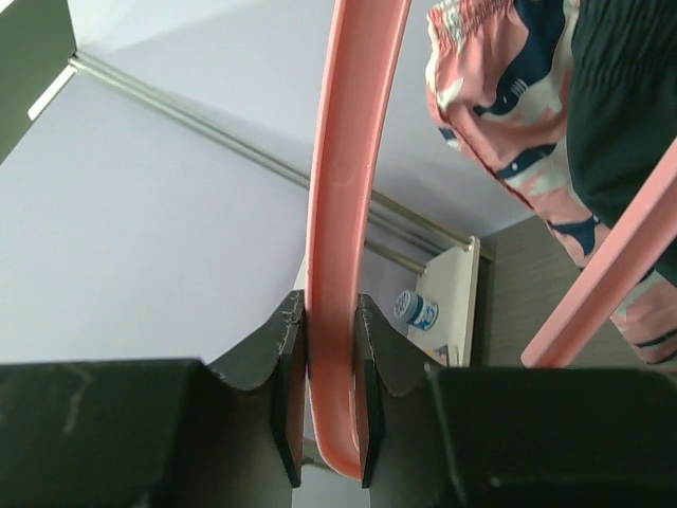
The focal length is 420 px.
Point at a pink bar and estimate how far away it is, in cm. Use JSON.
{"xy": [645, 230], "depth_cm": 12.0}
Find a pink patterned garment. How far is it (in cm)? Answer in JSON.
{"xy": [499, 66], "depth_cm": 28.5}
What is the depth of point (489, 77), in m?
0.286
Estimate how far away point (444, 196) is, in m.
0.880
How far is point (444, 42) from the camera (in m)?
0.282
